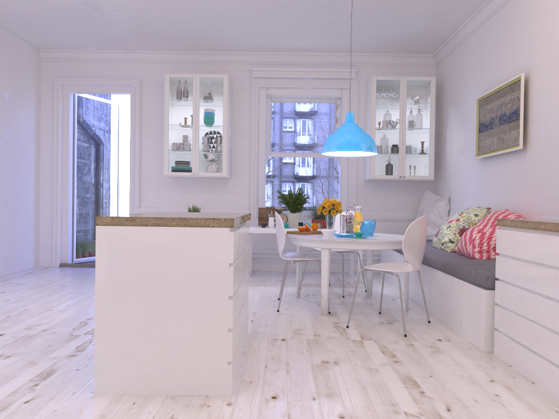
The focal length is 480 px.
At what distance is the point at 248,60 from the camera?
6.51m

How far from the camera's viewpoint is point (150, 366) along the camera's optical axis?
7.52ft

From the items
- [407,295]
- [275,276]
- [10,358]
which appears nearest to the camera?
[10,358]

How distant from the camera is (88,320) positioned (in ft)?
12.1

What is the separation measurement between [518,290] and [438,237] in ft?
6.76

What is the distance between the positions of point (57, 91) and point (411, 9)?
183 inches

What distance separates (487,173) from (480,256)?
4.41 feet

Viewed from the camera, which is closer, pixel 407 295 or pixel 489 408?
pixel 489 408

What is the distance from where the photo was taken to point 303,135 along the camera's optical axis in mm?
6675

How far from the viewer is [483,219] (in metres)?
4.13

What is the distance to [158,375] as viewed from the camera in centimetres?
229

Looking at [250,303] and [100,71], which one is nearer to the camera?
[250,303]

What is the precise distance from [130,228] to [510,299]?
7.04ft

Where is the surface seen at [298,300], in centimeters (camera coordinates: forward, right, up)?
(458, 18, -86)

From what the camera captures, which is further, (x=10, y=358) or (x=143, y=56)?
(x=143, y=56)

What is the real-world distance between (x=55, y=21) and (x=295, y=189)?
551 cm

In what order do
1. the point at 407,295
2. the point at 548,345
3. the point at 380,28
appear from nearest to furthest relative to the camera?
the point at 548,345
the point at 407,295
the point at 380,28

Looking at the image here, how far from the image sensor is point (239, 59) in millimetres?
6512

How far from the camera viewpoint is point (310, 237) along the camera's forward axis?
4.16 m

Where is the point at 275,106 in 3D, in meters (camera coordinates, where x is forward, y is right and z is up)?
(6.67, -0.06, 1.42)

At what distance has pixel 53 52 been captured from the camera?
6.50m

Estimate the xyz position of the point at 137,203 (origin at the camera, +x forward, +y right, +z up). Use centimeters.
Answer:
(654, -192, 8)

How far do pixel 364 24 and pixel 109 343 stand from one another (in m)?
4.49
